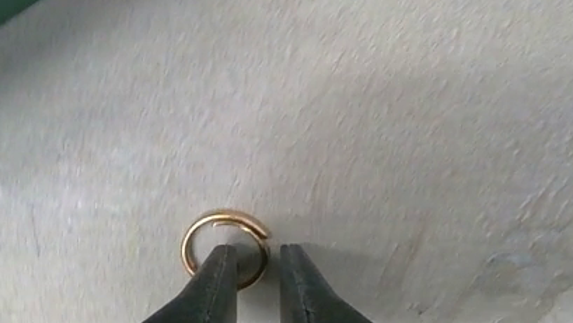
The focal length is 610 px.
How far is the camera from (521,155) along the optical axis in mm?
141

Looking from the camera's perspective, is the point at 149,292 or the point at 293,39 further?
the point at 149,292

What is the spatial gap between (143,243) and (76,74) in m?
0.044

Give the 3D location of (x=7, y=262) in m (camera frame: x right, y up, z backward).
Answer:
(-0.073, -0.026, -0.154)

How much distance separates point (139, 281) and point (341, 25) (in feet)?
0.266

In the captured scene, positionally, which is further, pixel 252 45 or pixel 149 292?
pixel 149 292

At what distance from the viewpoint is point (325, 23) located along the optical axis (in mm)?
133

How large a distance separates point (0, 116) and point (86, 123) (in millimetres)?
21

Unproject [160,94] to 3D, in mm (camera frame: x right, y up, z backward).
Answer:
(-29, 15, -139)

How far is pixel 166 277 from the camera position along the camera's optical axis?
15.4 cm

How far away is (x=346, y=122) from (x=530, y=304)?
6.7cm

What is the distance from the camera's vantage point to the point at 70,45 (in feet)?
0.445

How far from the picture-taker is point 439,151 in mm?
142

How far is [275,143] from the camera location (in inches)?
5.59

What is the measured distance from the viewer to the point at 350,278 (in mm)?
153

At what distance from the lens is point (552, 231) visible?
14.7cm

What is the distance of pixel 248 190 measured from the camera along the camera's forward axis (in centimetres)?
14.6

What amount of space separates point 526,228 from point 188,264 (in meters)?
0.083

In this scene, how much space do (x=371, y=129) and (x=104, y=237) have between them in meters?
0.071

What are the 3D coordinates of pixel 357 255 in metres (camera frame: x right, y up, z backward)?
(0.018, -0.023, -0.151)
